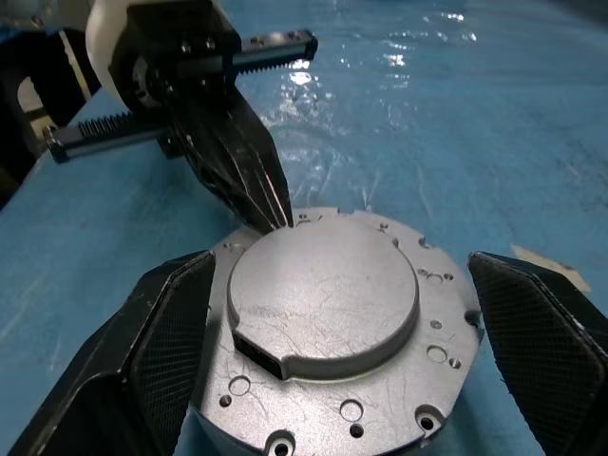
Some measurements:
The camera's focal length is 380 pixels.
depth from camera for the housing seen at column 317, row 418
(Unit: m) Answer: 0.078
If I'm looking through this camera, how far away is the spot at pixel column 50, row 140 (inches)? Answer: 5.8
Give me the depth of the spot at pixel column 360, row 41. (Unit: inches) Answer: 16.8
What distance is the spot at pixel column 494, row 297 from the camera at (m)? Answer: 0.089
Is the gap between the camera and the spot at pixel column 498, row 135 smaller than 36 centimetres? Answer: yes
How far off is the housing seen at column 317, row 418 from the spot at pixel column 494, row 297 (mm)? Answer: 50
